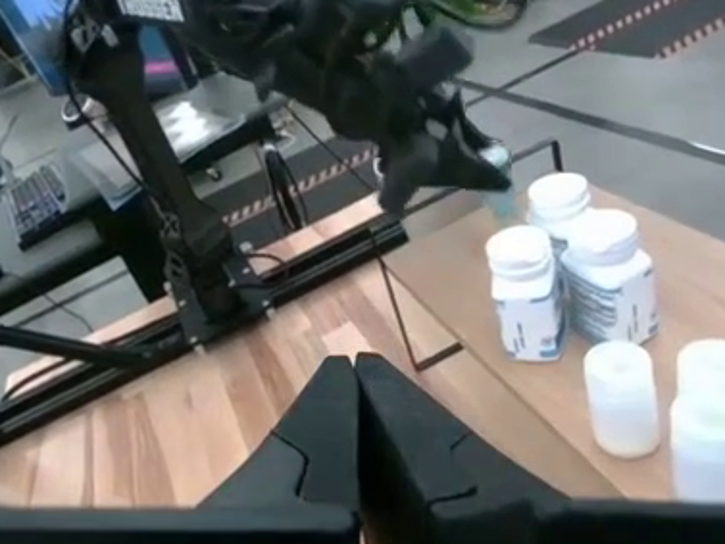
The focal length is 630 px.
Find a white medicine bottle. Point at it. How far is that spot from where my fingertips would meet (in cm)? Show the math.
Where the fingertips would meet: at (350, 385), depth ~ 10.9 cm
White medicine bottle: at (560, 198), depth ~ 42.5 cm
Ahead = object depth - fingertip depth = 42.5 - 10.9 = 31.6 cm
Right of the fingertips ~ 17.4 cm
Down from the fingertips ~ -7.4 cm
Total distance = sqrt(ahead**2 + right**2 + down**2) = sqrt(31.6**2 + 17.4**2 + (-7.4)**2) = 36.8 cm
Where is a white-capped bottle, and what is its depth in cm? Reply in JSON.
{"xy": [620, 385], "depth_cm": 31.4}
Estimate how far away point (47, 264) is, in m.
1.184
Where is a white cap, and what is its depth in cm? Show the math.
Location: (518, 247)
Edges: (485, 251), (550, 251)
Apparent span = 550 - 485 = 65 px
Actual span ~ 3.9 cm
Distance from the camera = focal length * actual span / apparent span = 630 * 3.9 / 65 = 37.8 cm
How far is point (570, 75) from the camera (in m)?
3.446
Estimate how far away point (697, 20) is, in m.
3.439
